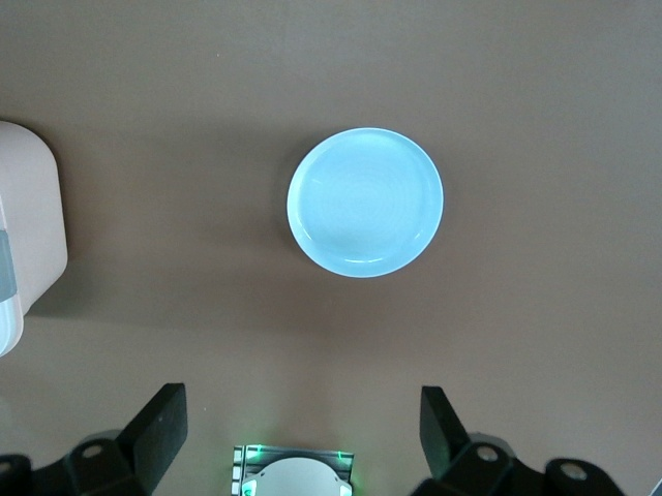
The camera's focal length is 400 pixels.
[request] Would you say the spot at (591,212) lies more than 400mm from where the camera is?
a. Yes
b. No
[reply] a.
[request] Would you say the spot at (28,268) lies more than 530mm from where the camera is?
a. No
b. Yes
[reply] a.
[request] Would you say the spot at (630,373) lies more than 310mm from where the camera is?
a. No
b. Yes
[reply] b.
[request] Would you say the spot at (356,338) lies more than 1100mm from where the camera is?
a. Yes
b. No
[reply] b.
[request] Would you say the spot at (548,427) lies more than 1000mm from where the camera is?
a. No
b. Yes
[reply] a.
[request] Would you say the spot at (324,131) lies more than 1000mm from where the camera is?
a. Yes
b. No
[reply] b.
